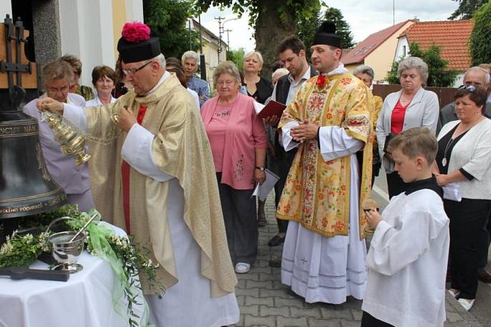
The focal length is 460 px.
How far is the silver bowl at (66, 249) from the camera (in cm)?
180.3
